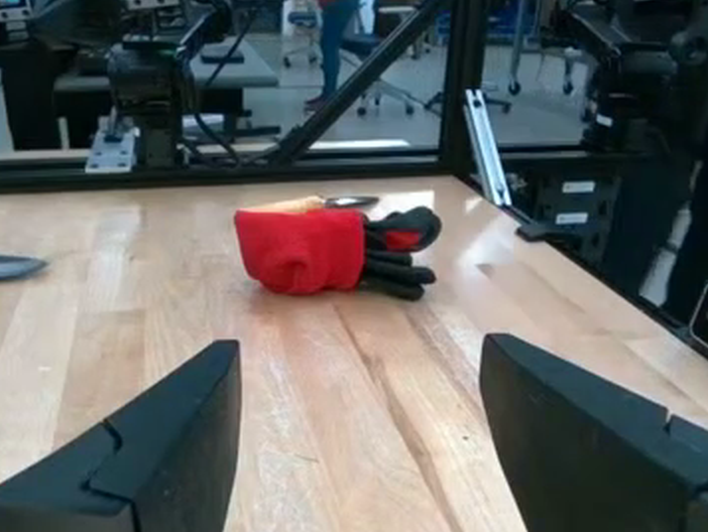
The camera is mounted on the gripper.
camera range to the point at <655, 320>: 50 cm
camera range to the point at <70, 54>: 96 cm
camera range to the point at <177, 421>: 7 cm
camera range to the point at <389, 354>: 43 cm
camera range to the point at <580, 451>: 8 cm
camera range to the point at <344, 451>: 34 cm
